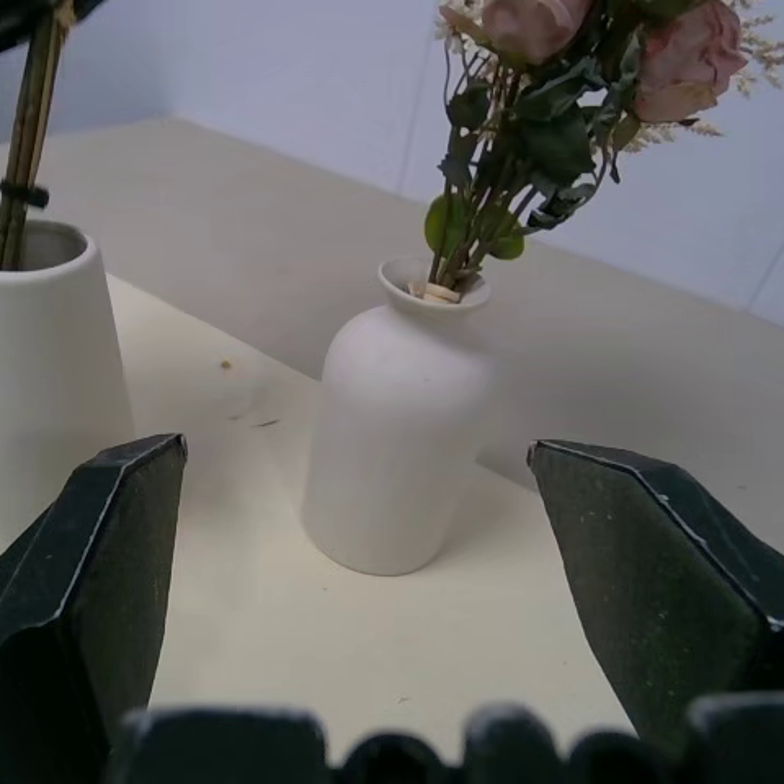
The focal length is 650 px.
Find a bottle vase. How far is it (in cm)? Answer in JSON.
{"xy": [394, 435], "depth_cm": 26.0}
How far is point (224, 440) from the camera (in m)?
0.380
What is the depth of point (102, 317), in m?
0.249
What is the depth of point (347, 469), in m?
0.281
